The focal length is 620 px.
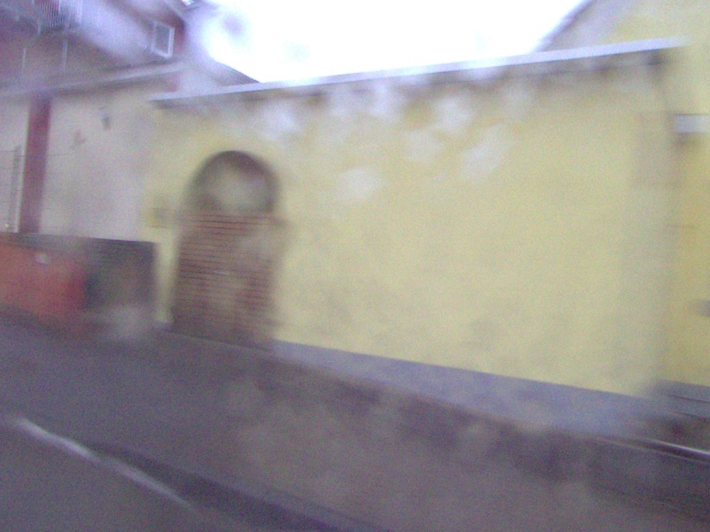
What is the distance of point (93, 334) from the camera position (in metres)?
8.80

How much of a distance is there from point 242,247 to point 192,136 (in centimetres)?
193

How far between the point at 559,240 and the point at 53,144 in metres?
10.4

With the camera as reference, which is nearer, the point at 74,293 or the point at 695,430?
the point at 695,430

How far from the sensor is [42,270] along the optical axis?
30.0ft

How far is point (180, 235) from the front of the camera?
9532mm

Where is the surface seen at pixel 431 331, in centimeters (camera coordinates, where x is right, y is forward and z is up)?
(90, 712, -73)

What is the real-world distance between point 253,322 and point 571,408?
174 inches

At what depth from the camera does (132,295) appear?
989 cm

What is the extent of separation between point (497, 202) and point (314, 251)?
101 inches

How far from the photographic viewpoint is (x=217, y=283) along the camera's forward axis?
9.01 meters

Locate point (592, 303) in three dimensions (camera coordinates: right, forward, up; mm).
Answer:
(2435, 6095, -362)

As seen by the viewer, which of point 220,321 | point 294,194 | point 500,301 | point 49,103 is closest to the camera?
point 500,301

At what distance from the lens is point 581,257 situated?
6190 millimetres

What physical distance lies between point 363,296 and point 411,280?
705 mm

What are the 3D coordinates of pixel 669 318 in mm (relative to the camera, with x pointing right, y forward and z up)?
(3782, 7060, -601)

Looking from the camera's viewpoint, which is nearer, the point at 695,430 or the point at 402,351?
the point at 695,430

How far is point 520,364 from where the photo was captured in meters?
6.49

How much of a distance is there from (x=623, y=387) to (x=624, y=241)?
4.63 feet

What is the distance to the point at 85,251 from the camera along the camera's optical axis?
34.6ft

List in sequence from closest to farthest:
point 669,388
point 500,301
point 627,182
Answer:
point 627,182, point 500,301, point 669,388

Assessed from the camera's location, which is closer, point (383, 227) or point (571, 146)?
point (571, 146)

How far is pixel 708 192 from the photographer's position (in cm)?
714
